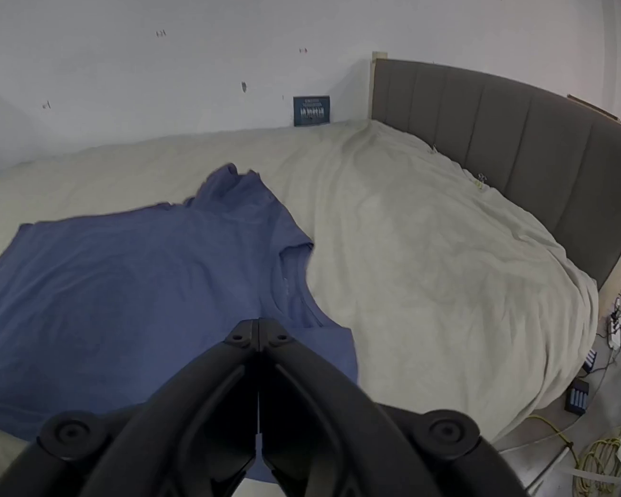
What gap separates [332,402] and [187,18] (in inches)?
49.84

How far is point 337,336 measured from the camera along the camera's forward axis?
0.31 meters

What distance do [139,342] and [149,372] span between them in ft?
0.15

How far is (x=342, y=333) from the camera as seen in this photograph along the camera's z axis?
309mm

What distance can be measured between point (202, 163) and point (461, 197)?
2.267 feet

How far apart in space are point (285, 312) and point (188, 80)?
107.4cm

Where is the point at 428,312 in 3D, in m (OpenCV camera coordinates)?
(0.167, 0.092, 0.359)

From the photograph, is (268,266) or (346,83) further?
(346,83)

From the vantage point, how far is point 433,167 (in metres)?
0.67

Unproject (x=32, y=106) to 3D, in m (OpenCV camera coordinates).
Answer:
(-1.301, -0.643, 0.666)

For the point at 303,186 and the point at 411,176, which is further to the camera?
the point at 411,176

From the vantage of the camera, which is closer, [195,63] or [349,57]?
[195,63]

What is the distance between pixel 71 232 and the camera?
40.7cm

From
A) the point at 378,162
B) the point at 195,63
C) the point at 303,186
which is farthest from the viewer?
the point at 195,63

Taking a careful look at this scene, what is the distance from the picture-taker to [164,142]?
2.954 ft

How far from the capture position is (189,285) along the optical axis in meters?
0.36

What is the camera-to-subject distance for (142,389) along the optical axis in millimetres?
239

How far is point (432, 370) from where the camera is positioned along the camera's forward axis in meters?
0.29

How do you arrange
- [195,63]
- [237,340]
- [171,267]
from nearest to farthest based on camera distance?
[237,340] → [171,267] → [195,63]

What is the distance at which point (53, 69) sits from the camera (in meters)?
0.62

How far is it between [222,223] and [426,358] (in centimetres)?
39.2

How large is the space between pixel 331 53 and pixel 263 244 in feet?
3.43

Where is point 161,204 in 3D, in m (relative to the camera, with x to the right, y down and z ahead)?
(-0.314, -0.088, 0.507)
